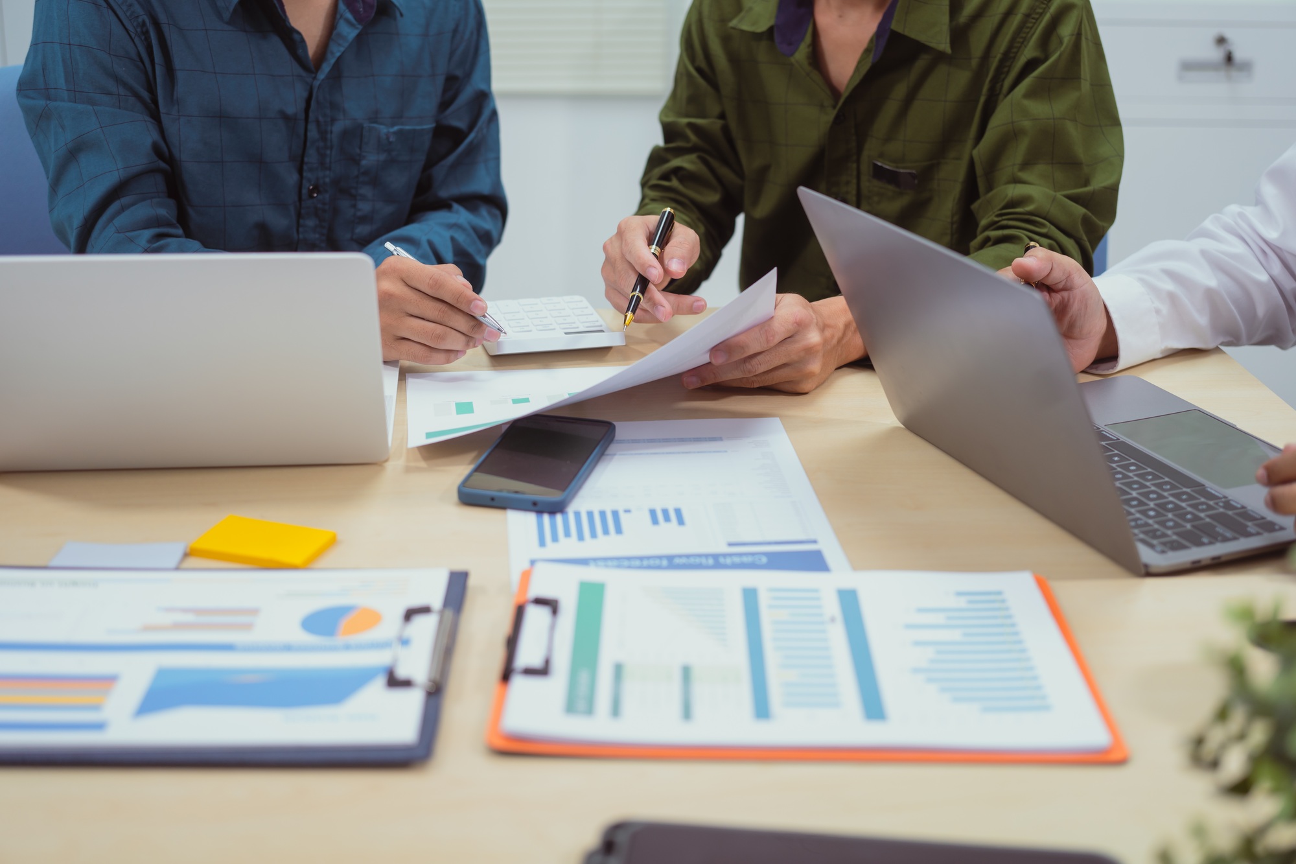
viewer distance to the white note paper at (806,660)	644 mm
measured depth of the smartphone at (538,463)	845 mm
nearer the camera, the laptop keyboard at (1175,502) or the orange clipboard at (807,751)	The orange clipboard
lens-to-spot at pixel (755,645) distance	653 mm
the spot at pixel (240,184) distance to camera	1265 mm
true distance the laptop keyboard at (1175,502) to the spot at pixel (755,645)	309 mm
